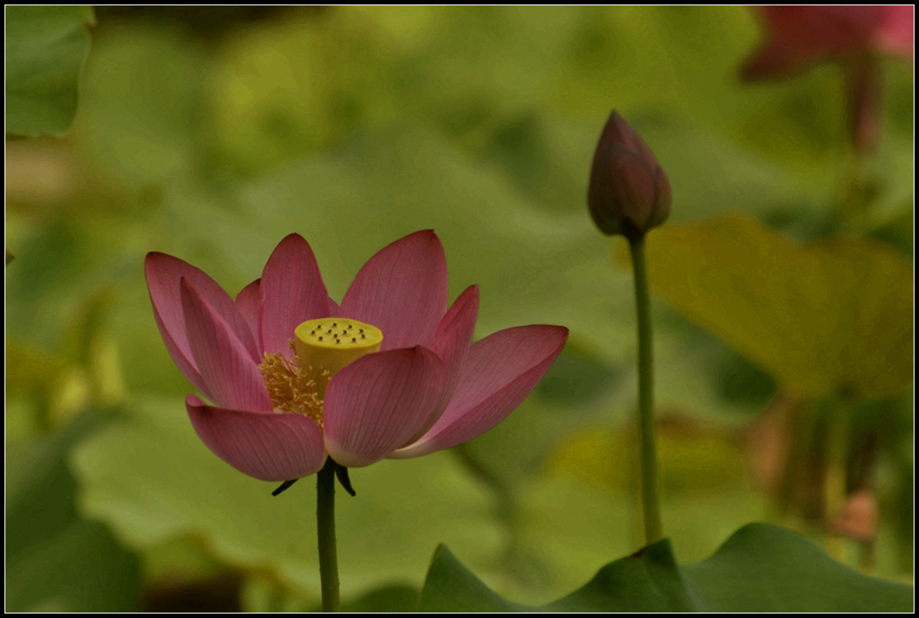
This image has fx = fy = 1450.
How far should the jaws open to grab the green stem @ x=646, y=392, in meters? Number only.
0.007

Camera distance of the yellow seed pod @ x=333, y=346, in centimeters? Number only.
58.5

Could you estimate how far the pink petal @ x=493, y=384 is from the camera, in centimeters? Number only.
59.4

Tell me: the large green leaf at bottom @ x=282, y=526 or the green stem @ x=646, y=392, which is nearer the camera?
green stem

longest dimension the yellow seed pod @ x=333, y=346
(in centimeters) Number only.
3.6

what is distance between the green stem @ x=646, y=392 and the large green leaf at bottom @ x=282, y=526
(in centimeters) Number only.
39.3

